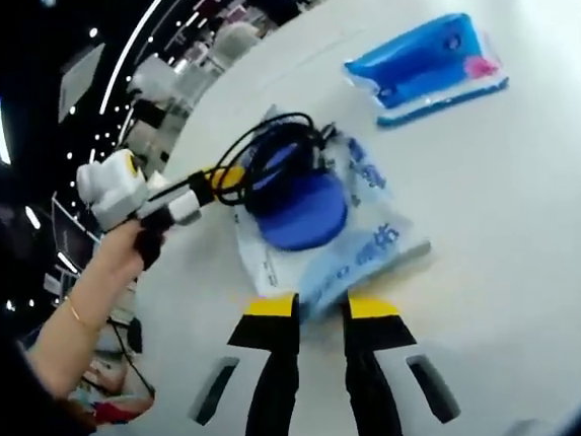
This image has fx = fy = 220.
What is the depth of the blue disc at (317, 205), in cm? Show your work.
True size ≈ 6.7 cm
Edges: (274, 247), (341, 183)
Size in pixels = √((341 − 274)² + (247 − 183)²) = 93 px
Depth = focal length × true size / size in pixels = 220 × 6.7 / 93 = 15.8 cm
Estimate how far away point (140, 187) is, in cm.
17.0
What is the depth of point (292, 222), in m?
0.155
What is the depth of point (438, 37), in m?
0.119
